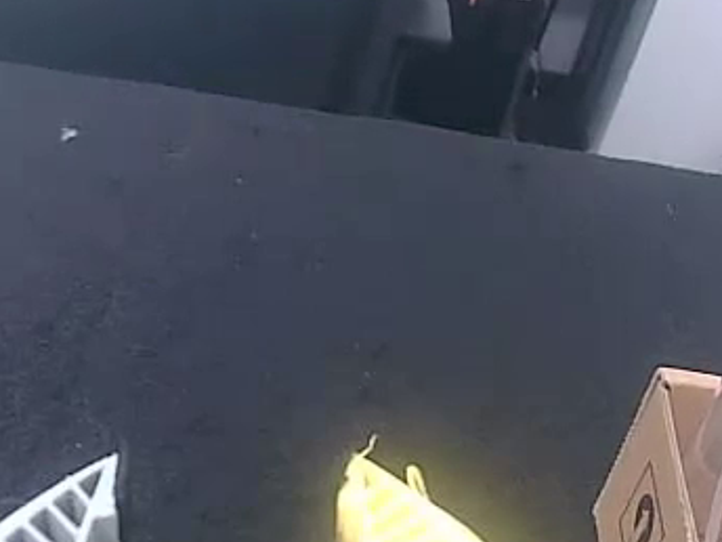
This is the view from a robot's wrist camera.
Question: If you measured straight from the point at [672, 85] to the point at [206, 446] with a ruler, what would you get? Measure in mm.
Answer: 1349 millimeters

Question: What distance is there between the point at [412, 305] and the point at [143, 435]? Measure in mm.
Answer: 107 millimeters

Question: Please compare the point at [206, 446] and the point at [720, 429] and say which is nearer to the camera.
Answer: the point at [720, 429]

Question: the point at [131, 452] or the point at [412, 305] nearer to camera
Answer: the point at [131, 452]

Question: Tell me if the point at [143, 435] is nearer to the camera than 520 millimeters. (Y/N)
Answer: Y

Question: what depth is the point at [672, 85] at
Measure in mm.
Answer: 1471 millimeters

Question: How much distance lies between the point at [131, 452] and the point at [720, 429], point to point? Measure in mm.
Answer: 141 millimeters

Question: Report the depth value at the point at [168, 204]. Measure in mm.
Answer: 342 millimeters

